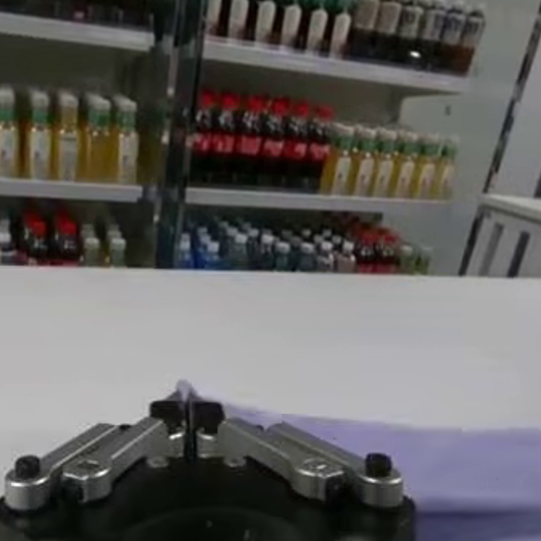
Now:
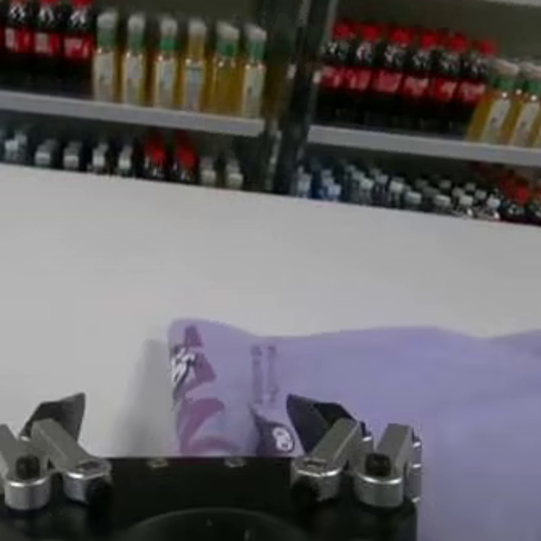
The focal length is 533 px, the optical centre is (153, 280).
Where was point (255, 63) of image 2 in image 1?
[127, 132]
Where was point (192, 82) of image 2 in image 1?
[67, 153]
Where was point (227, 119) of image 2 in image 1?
[106, 187]
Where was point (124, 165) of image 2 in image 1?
[3, 238]
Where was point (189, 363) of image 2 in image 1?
hidden
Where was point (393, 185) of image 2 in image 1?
[264, 238]
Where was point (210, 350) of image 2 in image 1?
hidden
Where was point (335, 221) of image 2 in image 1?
[256, 292]
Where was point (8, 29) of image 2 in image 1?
out of view
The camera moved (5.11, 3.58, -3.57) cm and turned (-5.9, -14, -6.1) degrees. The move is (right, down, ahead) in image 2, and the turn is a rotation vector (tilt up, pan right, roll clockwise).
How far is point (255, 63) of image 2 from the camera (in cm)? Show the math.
Same point in image 1: (127, 132)
Lens distortion: small
Without the rotation = (127, 132) rotated by (5.9, 14, 6.1) degrees = (280, 72)
Shift in x = 280 - 255 = 25 px
Pixels from centre = 280 - 153 = 127 px
Depth = (focal length * move right - pixels from centre * move ahead) / shift = (533 * 5.11 - 127 * (-3.57)) / 25 = (2723.63 - (-453.39)) / 25 = 3177.02 / 25 = 127.1 cm
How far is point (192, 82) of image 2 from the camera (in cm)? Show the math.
Same point in image 1: (67, 153)
Lens distortion: small
Without the rotation = (67, 153) rotated by (5.9, 14, 6.1) degrees = (215, 92)
Shift in x = 215 - 192 = 23 px
Pixels from centre = 215 - 153 = 62 px
Depth = (focal length * move right - pixels from centre * move ahead) / shift = (533 * 5.11 - 62 * (-3.57)) / 23 = (2723.63 - (-221.34)) / 23 = 2944.97 / 23 = 128.0 cm
